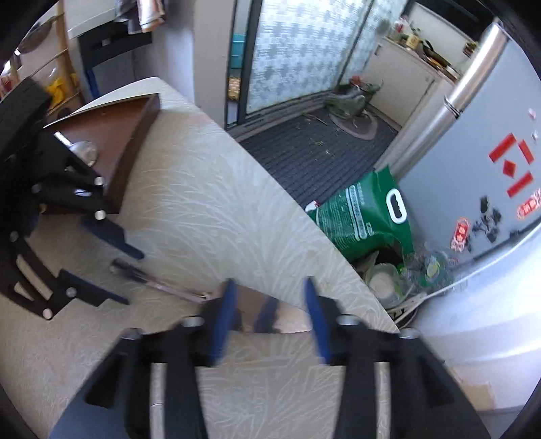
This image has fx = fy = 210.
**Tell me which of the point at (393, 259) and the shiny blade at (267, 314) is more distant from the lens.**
The point at (393, 259)

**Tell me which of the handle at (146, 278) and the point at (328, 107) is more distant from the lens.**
The point at (328, 107)

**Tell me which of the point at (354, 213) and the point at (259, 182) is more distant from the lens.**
The point at (354, 213)

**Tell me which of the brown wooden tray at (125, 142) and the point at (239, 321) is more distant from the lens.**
The brown wooden tray at (125, 142)

